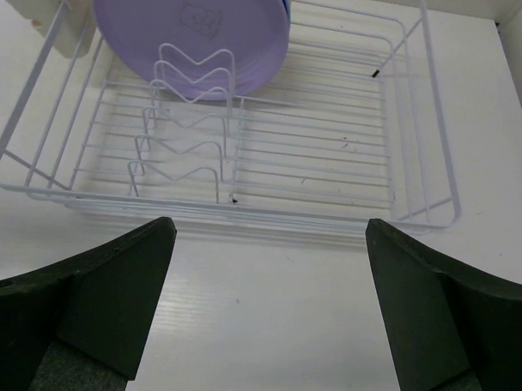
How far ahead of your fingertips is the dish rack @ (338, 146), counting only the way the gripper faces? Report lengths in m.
Still 0.245 m.
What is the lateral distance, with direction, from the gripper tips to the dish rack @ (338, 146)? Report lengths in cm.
Around 7.9 cm right.
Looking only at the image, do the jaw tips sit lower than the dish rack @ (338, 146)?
Yes.
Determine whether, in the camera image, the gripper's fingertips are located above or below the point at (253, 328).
In the camera image, the gripper's fingertips are above the point at (253, 328).
